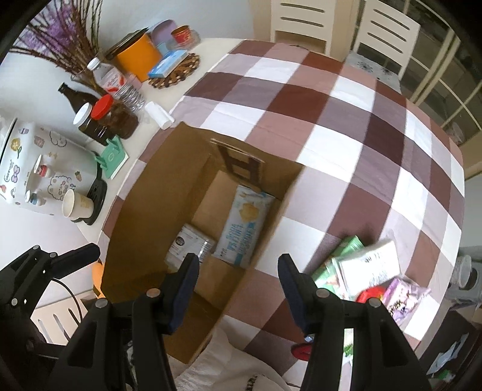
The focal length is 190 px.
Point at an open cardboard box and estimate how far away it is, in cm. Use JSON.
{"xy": [132, 217], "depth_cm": 19.5}
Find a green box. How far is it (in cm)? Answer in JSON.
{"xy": [347, 249], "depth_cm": 23.9}
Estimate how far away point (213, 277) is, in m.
0.308
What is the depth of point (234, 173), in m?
0.257
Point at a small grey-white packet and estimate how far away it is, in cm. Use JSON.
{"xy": [189, 244], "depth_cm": 28.7}
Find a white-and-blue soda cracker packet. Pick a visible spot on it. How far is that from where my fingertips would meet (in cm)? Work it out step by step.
Where the fingertips would meet: at (239, 258), depth ≈ 12.9 cm
White-and-blue soda cracker packet: at (244, 228), depth ≈ 29.9 cm
Forward = object depth − fingertip depth = 29.9 − 12.9 = 17.0 cm
Right of the fingertips ≈ 1.0 cm
Down from the fingertips ≈ -0.3 cm
Total distance = √(forward² + right² + down²) = √(17.0² + 1.0² + (-0.3)²) = 17.0 cm
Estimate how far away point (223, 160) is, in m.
0.225
